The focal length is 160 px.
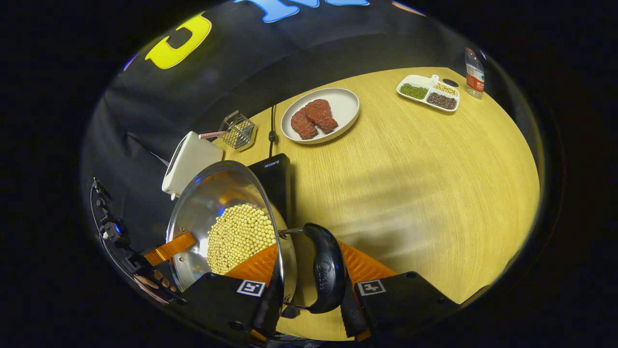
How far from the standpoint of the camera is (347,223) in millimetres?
226

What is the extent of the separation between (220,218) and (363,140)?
30.5cm

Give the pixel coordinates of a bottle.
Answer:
(474, 72)

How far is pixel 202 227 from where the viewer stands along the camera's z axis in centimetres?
21.7

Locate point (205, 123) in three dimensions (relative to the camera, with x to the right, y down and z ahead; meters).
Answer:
(-0.460, -0.269, 0.529)

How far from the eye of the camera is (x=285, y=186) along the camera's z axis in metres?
0.236

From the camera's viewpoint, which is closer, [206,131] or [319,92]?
[319,92]

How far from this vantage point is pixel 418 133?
0.760 feet

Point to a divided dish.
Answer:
(428, 93)

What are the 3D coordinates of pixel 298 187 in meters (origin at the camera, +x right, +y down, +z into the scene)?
(-0.022, 0.022, 0.295)

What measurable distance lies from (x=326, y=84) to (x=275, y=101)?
0.637 feet

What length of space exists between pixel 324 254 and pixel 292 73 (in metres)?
0.544

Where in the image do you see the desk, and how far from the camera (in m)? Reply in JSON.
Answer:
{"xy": [425, 183], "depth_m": 0.191}

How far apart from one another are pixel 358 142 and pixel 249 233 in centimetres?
25.9

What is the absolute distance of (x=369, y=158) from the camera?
0.850 ft

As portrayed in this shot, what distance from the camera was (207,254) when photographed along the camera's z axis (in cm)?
19.2

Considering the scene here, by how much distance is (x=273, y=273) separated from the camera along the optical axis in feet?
0.267

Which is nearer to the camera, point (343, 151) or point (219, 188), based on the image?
point (219, 188)

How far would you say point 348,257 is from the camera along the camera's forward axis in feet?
0.336

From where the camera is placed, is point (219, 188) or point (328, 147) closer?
point (219, 188)
